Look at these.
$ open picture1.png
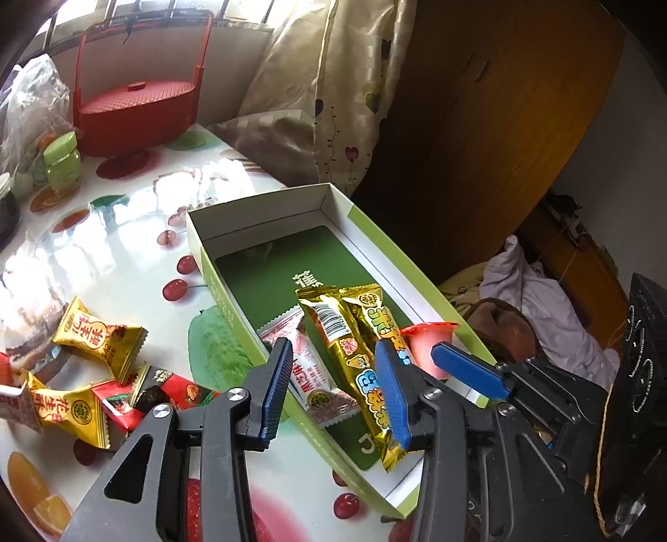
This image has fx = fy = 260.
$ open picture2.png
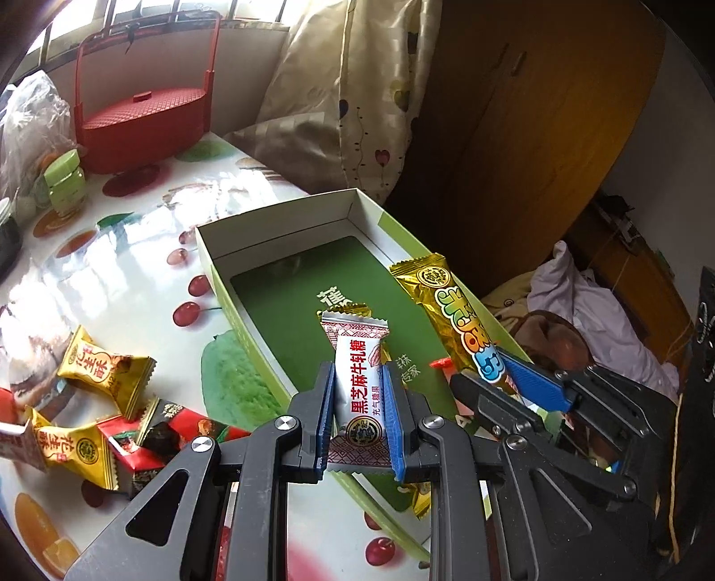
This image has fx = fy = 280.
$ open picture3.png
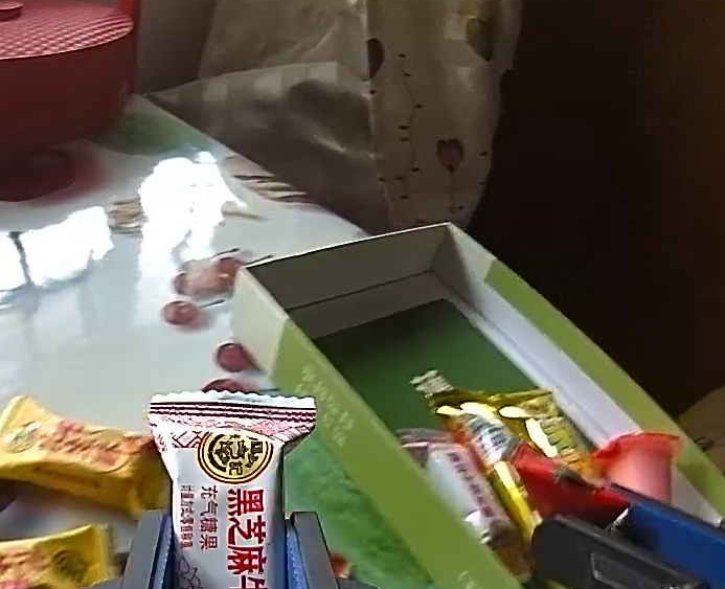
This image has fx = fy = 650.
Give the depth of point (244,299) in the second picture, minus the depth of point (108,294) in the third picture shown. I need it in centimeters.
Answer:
-13.0
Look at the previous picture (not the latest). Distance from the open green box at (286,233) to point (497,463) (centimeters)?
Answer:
21.4
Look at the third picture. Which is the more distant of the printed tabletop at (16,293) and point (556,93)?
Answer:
point (556,93)
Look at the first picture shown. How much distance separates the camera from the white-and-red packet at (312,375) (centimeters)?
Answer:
14.2
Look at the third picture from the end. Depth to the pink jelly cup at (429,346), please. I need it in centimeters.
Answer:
17.0
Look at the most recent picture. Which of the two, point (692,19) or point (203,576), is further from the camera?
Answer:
point (692,19)
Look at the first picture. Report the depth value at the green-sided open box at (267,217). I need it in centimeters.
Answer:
22.6
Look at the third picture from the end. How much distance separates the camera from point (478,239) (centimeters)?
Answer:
78.1
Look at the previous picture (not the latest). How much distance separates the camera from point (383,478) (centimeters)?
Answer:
13.0
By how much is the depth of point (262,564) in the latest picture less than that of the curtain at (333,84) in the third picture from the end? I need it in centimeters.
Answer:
35.5
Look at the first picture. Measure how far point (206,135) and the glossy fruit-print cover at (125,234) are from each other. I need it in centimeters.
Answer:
24.5
